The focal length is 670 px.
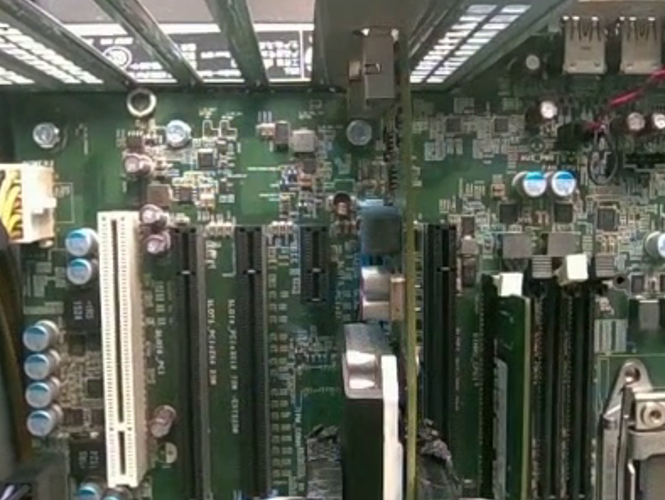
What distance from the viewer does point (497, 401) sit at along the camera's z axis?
214 mm

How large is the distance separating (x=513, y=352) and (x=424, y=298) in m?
0.035

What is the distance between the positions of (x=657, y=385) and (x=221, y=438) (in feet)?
0.490

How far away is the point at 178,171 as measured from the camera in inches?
8.47

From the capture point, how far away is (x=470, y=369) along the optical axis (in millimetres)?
222

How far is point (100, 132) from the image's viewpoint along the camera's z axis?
0.699 feet

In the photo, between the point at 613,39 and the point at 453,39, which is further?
the point at 613,39

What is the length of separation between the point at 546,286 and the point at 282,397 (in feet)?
0.305

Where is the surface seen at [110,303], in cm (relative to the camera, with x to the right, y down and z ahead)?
(-6.8, 1.6, 20.5)

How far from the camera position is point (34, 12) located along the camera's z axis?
131mm

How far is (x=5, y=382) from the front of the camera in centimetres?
21.5

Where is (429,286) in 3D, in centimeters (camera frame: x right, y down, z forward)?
(3.2, 1.2, 21.7)

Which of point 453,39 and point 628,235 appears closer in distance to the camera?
point 453,39

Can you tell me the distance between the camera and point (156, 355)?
0.714 ft

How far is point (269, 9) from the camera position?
0.436 ft

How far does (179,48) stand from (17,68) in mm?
47
